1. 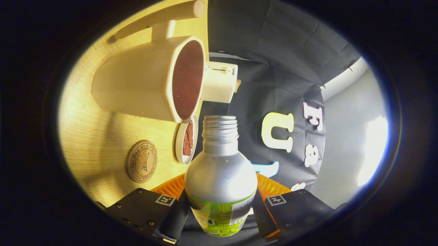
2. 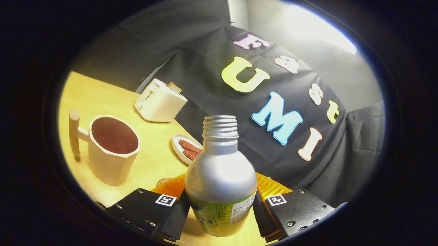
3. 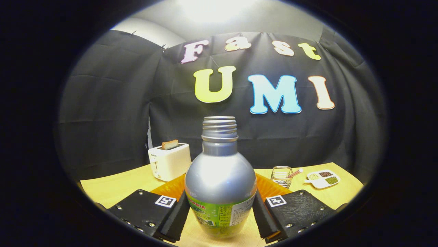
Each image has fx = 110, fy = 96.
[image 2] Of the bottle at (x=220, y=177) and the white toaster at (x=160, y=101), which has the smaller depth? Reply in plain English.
Of the bottle at (x=220, y=177) and the white toaster at (x=160, y=101), the camera is closer to the bottle.

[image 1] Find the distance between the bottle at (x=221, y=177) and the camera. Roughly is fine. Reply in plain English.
The z-distance from the camera to the bottle at (x=221, y=177) is 7 cm.

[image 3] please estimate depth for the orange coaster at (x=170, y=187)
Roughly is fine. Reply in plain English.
In camera coordinates, the orange coaster at (x=170, y=187) has a depth of 9 cm.

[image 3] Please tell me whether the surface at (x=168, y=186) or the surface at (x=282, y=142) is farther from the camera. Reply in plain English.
Out of the surface at (x=168, y=186) and the surface at (x=282, y=142), the one further from the camera is the surface at (x=282, y=142).

